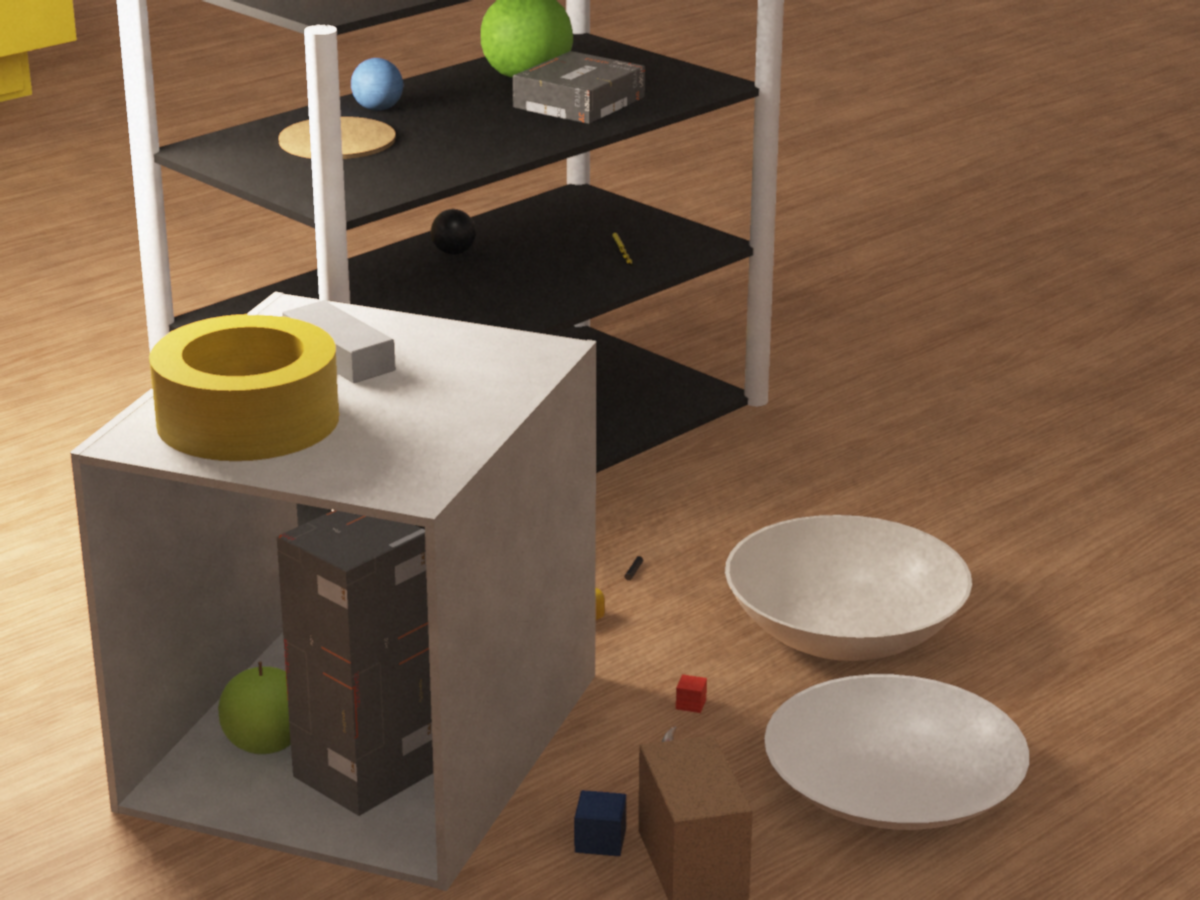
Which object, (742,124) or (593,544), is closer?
(593,544)

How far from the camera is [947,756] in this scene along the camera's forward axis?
5.182 ft

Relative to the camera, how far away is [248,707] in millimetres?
1544

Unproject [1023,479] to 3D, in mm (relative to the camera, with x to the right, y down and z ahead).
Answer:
(363, 25, 1961)

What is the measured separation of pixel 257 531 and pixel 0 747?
0.233m

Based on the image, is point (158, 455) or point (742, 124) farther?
point (742, 124)

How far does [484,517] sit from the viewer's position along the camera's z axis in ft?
4.621

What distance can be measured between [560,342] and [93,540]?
1.118 feet

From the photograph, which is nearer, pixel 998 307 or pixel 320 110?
pixel 320 110

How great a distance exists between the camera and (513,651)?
4.918 ft

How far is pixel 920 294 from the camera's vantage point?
2325 millimetres

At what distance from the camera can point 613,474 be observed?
1966mm

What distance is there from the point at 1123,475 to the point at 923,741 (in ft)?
1.549

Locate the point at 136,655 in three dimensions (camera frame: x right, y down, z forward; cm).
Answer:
(-30.6, 13.6, 151.3)

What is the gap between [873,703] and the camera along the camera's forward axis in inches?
63.53

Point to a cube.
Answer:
(691, 693)

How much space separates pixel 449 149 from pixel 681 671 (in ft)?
1.502

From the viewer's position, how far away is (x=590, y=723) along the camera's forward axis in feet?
5.323
